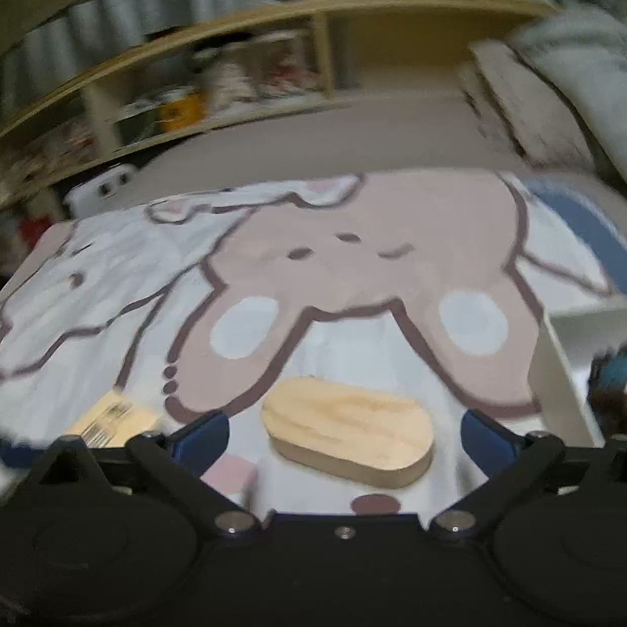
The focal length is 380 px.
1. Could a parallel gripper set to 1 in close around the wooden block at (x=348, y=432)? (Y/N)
N
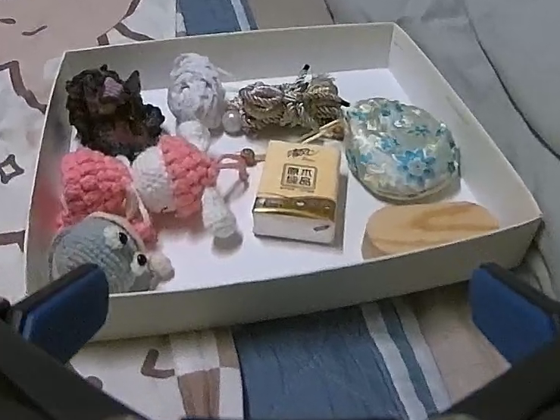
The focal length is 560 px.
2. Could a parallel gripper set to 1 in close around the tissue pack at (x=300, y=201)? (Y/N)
N
